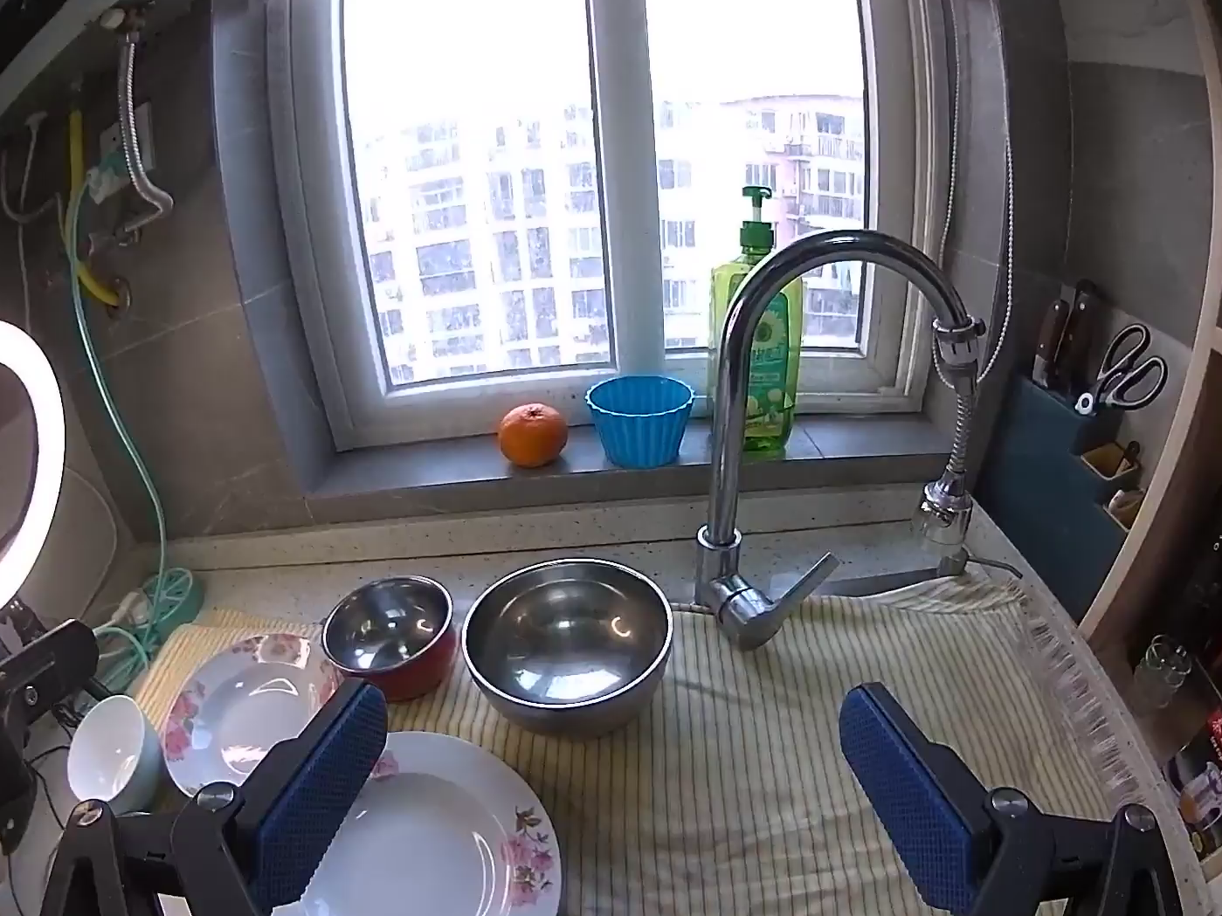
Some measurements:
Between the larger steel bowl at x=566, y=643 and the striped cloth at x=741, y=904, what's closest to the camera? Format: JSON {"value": "striped cloth"}
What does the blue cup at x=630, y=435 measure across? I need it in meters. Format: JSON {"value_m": 0.092}
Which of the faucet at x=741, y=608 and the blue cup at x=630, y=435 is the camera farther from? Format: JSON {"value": "blue cup"}
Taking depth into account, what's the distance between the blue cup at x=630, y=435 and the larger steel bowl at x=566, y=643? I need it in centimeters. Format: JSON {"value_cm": 22.5}
